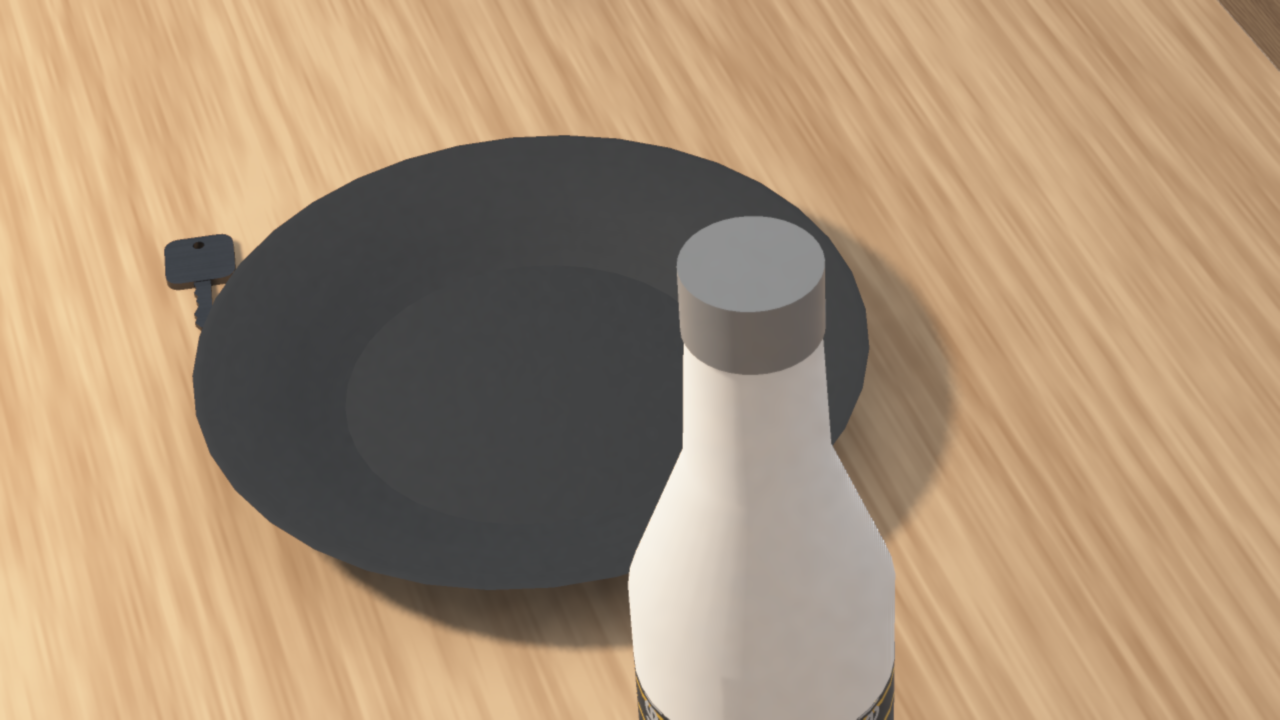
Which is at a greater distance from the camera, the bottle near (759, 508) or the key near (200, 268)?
The key.
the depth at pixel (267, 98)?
Around 1008 mm.
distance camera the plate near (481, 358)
Around 892 mm.
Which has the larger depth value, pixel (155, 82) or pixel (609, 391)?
Pixel (155, 82).
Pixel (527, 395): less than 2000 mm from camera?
Yep.
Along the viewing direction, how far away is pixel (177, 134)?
Around 995 mm.
